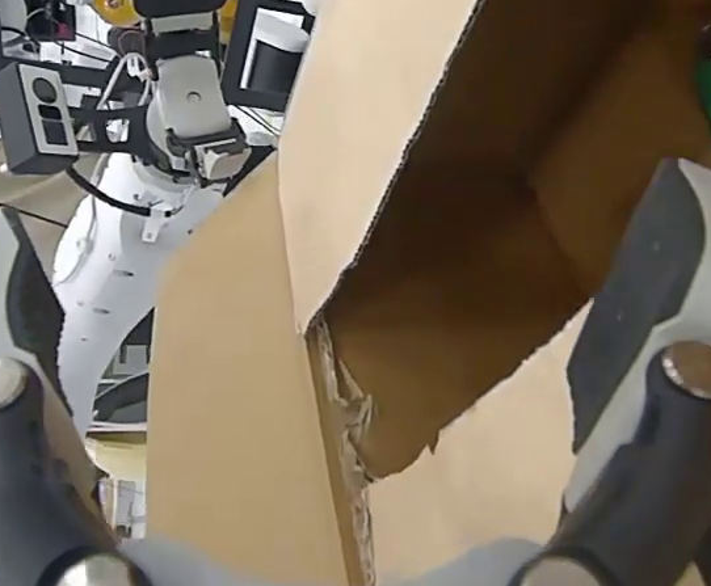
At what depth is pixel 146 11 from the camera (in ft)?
1.182

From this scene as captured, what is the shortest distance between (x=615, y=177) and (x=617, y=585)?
286 millimetres

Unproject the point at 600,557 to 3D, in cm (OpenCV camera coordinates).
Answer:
(2.3, 2.6, 6.7)

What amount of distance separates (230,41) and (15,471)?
2.431 feet

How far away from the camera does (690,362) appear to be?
7.5 cm

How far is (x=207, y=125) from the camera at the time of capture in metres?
0.395

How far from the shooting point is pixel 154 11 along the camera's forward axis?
36.3 centimetres

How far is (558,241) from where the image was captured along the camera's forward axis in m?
0.361

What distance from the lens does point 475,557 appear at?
71 millimetres

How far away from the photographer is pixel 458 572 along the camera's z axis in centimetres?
7.0

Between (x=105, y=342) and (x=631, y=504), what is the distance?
62.3cm

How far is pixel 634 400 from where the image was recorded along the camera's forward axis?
0.078m

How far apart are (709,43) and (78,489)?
0.937 feet

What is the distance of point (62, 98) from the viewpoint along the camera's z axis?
0.390 metres

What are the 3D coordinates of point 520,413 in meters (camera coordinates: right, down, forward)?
(0.041, 0.033, 0.175)

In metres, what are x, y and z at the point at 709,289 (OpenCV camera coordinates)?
(0.042, 0.001, 0.078)

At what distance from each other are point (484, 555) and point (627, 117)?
0.289 metres

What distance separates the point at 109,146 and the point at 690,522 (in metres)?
0.447
